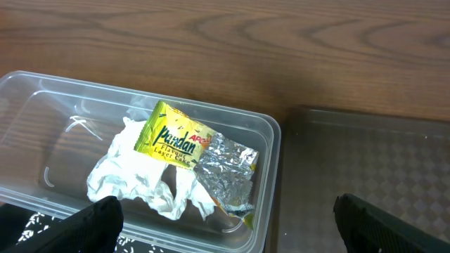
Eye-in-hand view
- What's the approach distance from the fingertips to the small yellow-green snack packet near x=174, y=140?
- 14 cm more.
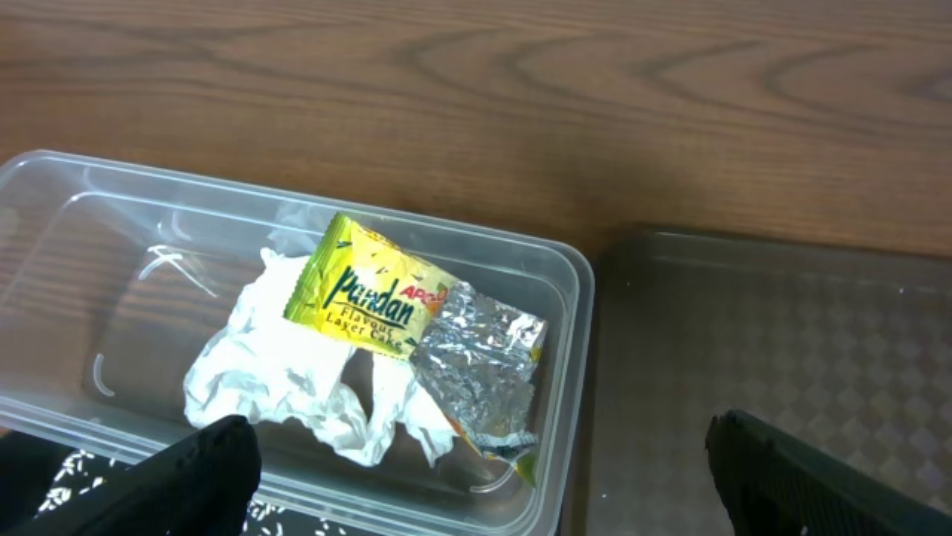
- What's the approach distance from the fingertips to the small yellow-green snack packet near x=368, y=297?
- 14 cm more.
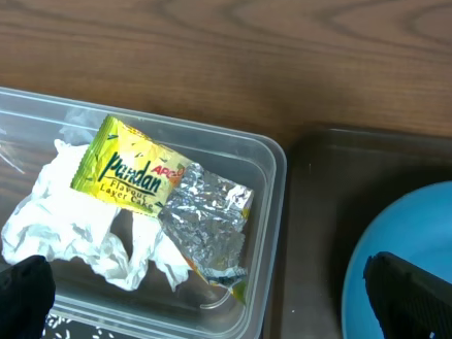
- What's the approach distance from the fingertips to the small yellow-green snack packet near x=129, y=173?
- 14 cm more.
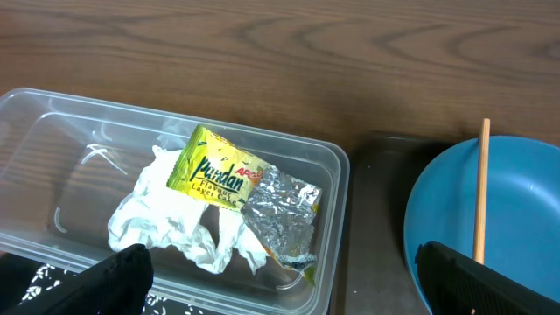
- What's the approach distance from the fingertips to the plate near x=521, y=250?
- 13 cm more.
